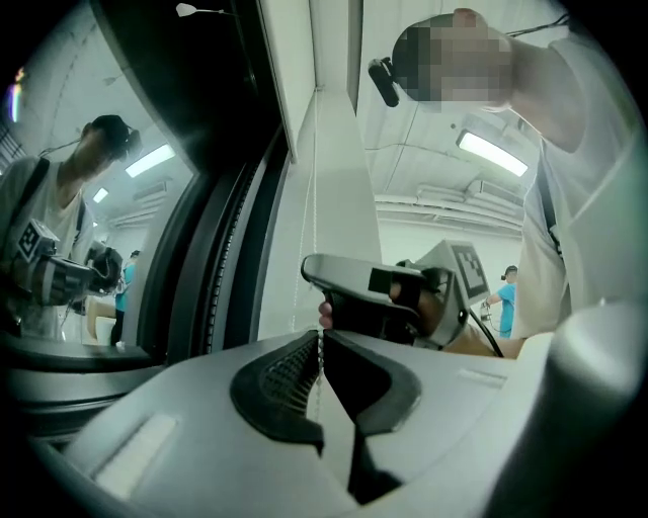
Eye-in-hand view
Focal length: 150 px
<question>Is the spot at <250, 351> set back farther from the camera than the spot at <298, 173>?</question>
<answer>no</answer>
<question>What distance is there between the spot at <391, 250> and the spot at <436, 328>? Answer in cm. Digits only.</question>
<answer>217.6</answer>
<question>Tell me the distance between the spot at <250, 351> and the spot at <312, 117>. Answer in cm. Digits only.</question>
<answer>81.4</answer>
<question>What's the depth of the spot at <397, 281> in this frame? Answer in cm. Digits only.</question>
<answer>12.0</answer>
<question>Determine whether the spot at <312, 117> or the spot at <436, 328> is closer to the camera.</question>
<answer>spot at <436, 328></answer>
